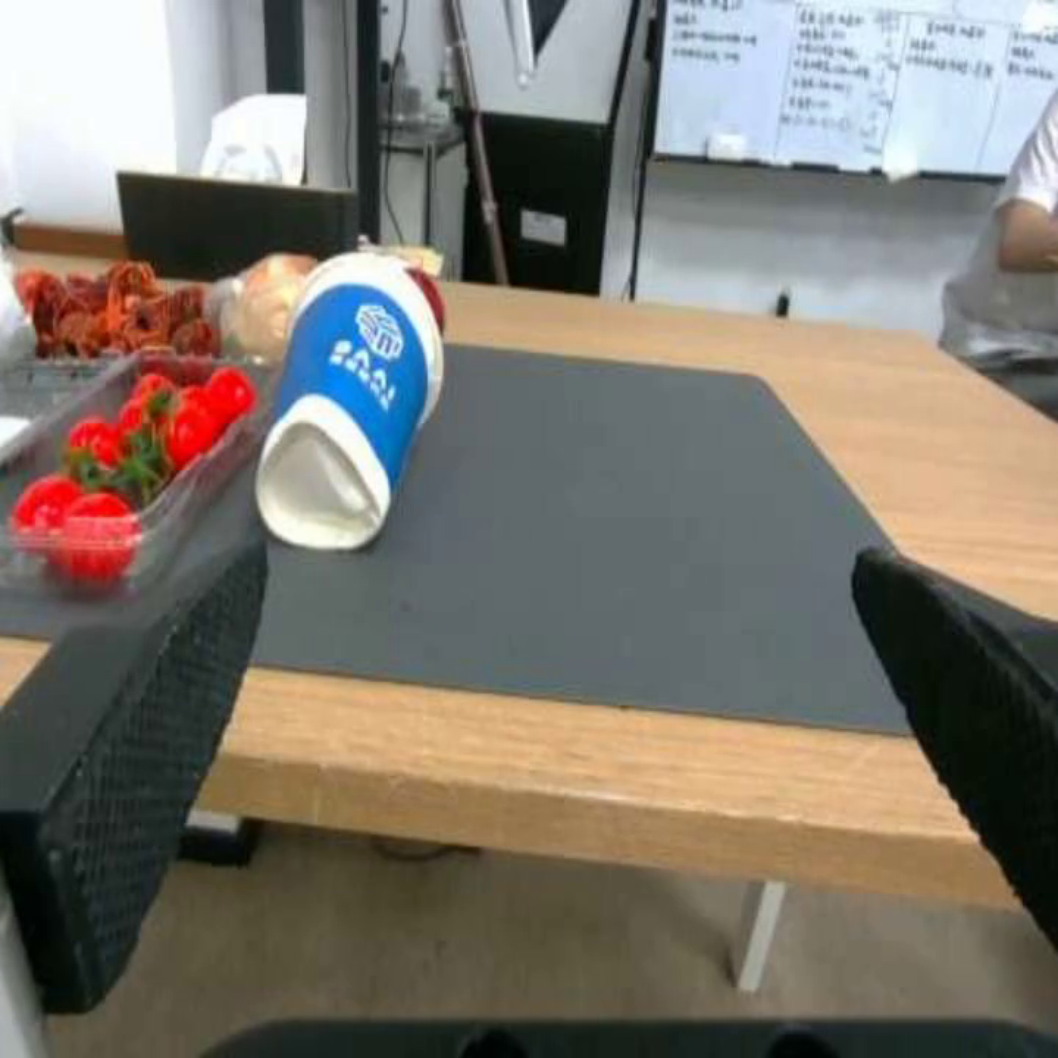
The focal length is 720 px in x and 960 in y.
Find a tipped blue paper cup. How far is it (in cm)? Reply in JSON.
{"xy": [354, 397], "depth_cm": 32.2}
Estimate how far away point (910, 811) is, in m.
0.22
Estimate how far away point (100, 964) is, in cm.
6.9
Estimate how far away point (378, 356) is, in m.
0.34
